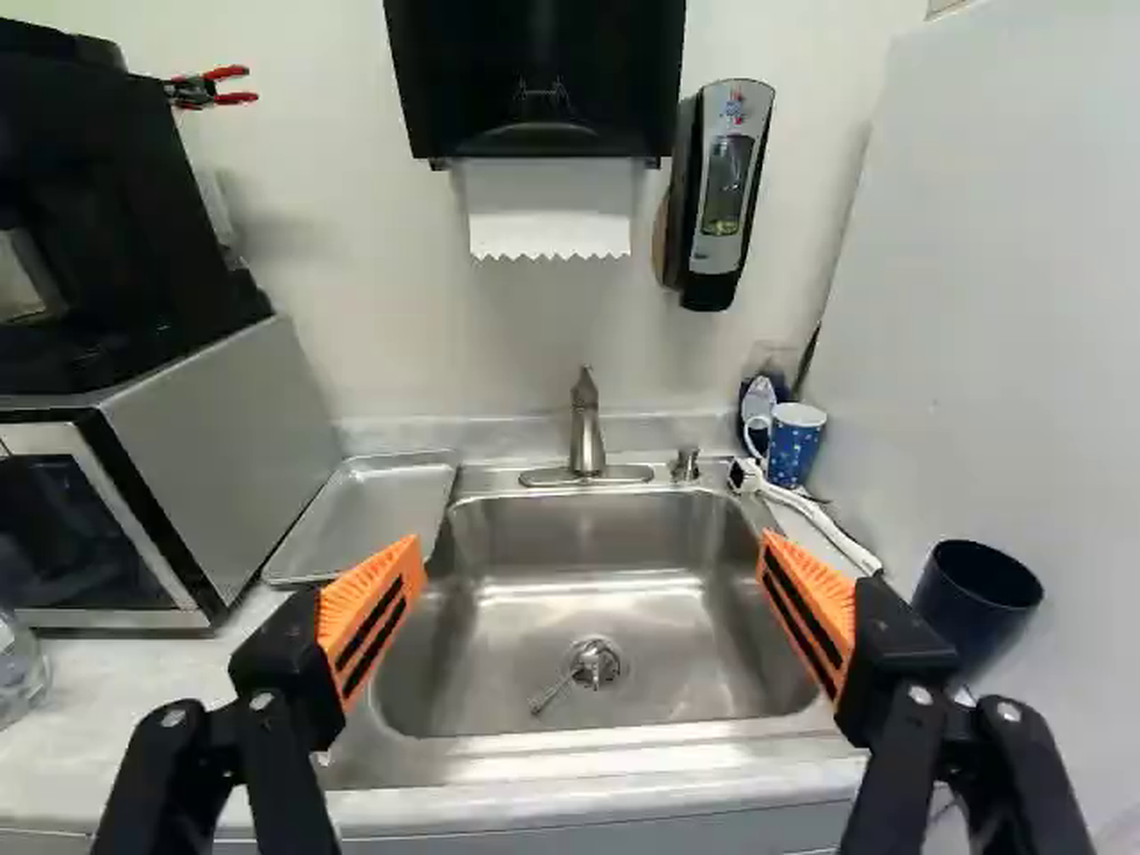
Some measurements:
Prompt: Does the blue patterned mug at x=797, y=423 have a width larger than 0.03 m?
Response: yes

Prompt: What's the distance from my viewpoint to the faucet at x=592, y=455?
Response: 77.1 cm

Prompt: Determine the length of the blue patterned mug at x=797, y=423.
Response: 15.0 cm

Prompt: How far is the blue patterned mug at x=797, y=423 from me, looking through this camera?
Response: 71.3 cm

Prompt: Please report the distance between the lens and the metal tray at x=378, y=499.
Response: 79.1 cm

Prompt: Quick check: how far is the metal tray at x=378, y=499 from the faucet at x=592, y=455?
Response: 40.8 cm

